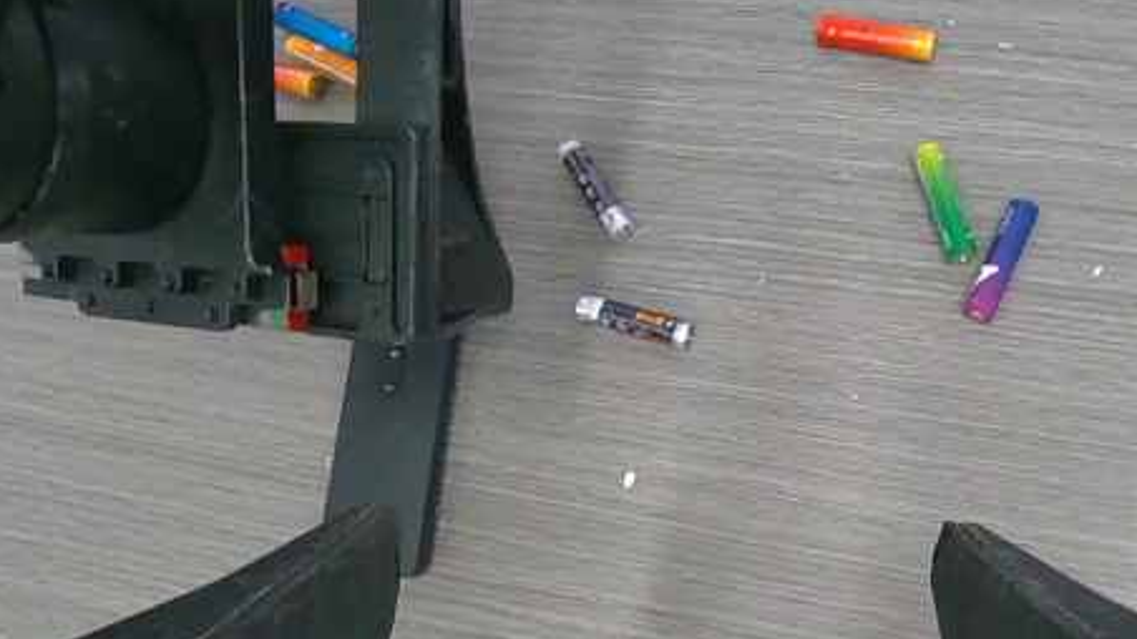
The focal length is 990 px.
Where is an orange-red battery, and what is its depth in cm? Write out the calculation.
Location: (876, 38)
Endpoints: (815, 28), (934, 47)
Span in the image = sqrt((934 - 815)^2 + (47 - 28)^2) = 121 px
Real span ≈ 4.3 cm
Depth = focal length * real span / span in the image = 990 * 4.3 / 121 = 35.2 cm
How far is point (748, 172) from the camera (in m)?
0.358
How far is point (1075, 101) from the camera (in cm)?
34.3
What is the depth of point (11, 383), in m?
0.394
